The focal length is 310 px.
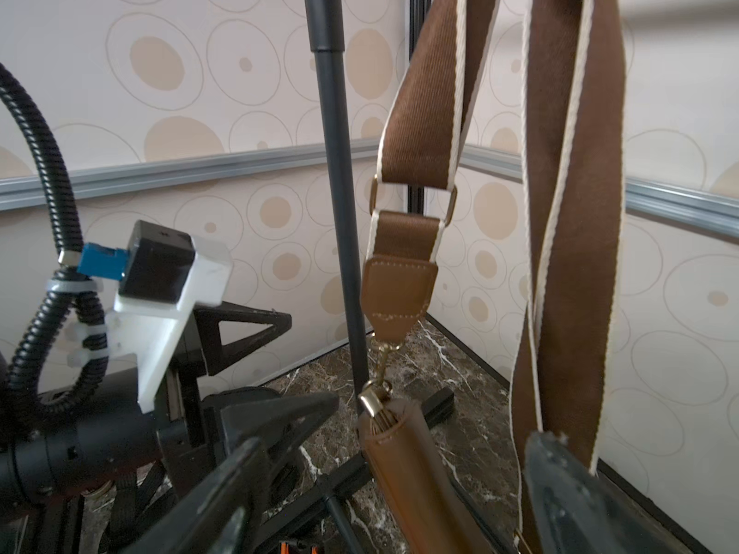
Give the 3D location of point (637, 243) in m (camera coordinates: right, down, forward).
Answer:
(0.363, -0.043, 0.387)

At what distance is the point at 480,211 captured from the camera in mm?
606

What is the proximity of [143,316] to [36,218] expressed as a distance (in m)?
0.425

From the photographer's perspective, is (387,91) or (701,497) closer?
(701,497)

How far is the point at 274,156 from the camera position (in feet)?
1.767

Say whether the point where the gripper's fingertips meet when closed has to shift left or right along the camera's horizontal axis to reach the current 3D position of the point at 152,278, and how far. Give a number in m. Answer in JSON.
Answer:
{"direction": "left", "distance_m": 0.117}

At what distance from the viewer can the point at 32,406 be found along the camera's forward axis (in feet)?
0.552

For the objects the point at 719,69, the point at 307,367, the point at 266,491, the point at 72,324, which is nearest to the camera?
the point at 266,491

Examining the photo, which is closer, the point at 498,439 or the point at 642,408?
the point at 642,408

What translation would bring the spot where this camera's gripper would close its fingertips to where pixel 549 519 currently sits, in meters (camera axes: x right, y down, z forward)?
(0.036, 0.007, -0.021)

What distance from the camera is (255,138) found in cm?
53.8

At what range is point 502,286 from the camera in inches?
24.25

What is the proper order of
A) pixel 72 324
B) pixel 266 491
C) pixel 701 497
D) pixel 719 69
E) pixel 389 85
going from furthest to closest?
1. pixel 389 85
2. pixel 701 497
3. pixel 719 69
4. pixel 72 324
5. pixel 266 491

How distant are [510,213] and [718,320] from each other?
0.309 m

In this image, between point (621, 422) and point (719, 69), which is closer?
point (719, 69)

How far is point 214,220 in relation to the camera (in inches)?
21.99

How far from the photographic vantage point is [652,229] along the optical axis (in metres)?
0.367

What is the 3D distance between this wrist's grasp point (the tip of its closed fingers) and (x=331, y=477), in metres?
0.461

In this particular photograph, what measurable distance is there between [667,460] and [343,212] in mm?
587

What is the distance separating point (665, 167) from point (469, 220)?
0.336 m

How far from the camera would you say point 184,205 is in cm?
52.6

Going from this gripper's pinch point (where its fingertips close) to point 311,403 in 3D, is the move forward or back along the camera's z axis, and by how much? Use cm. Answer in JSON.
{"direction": "forward", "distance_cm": 11.4}

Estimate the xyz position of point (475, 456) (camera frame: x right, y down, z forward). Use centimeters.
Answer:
(18.6, 29.1, 52.5)

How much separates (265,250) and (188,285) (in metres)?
0.469

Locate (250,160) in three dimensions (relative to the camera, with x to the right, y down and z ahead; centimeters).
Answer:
(-19.0, -17.7, 52.2)

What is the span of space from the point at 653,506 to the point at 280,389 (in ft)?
2.248

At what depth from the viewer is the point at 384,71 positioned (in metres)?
0.600
